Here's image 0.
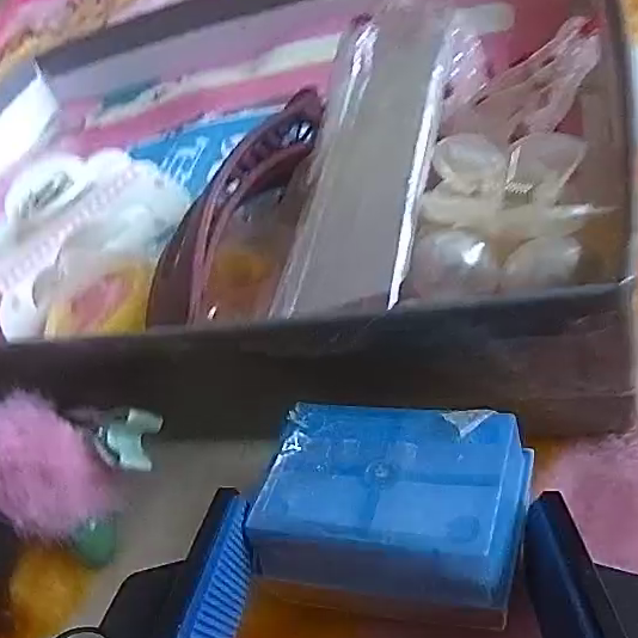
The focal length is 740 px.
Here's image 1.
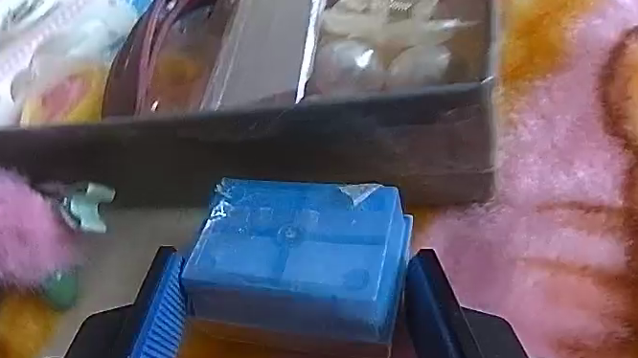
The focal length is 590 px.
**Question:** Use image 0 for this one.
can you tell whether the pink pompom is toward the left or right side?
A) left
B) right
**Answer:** A

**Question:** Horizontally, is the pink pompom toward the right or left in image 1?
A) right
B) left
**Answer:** B

